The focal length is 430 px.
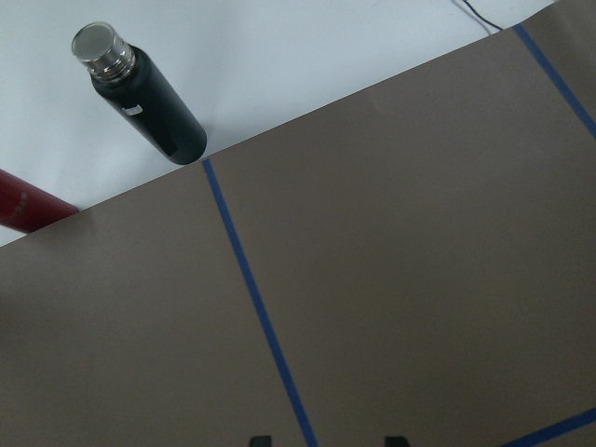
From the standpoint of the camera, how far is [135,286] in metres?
0.479

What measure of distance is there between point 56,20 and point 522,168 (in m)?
0.774

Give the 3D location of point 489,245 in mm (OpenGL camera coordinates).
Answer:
(191, -19, -435)

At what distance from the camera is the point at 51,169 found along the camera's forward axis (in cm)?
65.4

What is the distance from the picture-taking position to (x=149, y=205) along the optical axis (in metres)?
0.505

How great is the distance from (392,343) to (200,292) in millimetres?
206

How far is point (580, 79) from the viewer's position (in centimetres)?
46.9

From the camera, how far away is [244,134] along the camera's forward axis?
625mm

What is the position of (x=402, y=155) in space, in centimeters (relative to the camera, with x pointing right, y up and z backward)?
(11.4, 7.8, -47.5)

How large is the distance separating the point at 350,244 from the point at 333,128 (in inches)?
5.41

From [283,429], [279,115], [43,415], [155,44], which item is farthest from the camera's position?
[155,44]

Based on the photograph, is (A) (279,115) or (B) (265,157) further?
(A) (279,115)

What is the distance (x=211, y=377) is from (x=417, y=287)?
227mm

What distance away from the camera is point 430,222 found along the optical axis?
1.477 feet

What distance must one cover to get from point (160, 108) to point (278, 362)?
1.079 ft

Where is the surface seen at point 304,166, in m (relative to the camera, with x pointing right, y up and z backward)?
(0.006, 0.068, -0.489)

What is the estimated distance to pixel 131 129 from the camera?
65.4 cm

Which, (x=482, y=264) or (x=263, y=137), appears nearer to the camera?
(x=482, y=264)

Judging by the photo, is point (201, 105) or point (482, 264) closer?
point (482, 264)

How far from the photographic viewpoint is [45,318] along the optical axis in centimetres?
48.4

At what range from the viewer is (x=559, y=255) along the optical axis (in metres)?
0.422

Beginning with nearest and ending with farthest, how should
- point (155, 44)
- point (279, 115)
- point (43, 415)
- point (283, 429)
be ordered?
point (283, 429) < point (43, 415) < point (279, 115) < point (155, 44)

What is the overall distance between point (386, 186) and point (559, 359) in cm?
23.2
